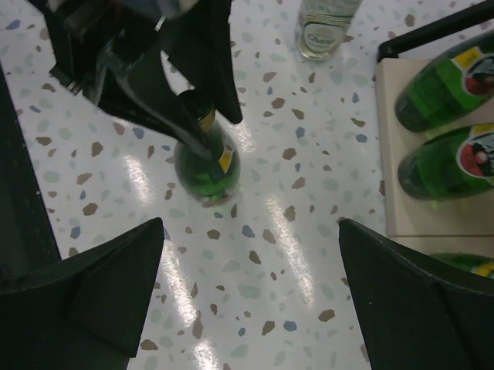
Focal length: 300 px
Operator check: the bottle at [455, 84] left or right of TCP? Use a full sentence.
Answer: To bring the tool in line with the bottle at [455, 84], nudge it right.
Please say whether the yellow label at [468, 57] lies to the right of the robot's hand. True or false?
Answer: true
What's the range from the camera to the bottle at [455, 84]? Use a full sentence.
Answer: The bottle at [455, 84] appears at a camera distance of 28.3 cm.
